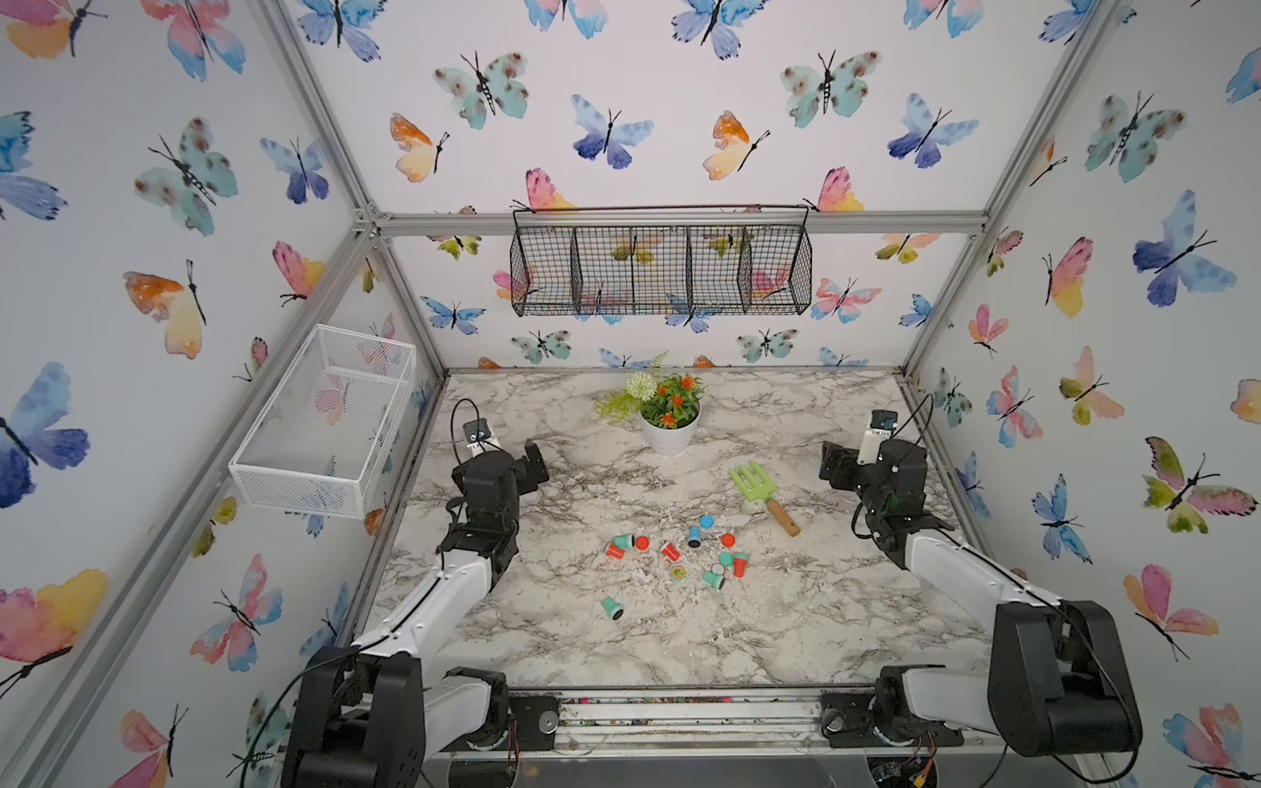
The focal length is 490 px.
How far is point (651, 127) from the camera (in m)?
0.849
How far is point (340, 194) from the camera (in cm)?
88.3
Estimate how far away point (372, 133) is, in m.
0.846
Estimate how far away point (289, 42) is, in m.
0.727
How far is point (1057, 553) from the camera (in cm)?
81.9
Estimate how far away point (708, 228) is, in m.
0.948
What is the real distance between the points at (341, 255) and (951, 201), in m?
1.133
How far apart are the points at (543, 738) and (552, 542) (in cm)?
32.0
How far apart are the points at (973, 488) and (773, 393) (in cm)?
46.3
